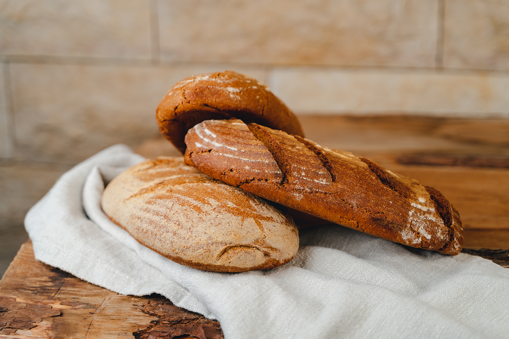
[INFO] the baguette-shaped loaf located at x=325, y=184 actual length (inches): 11.6
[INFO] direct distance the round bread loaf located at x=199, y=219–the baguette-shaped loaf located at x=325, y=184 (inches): 5.1
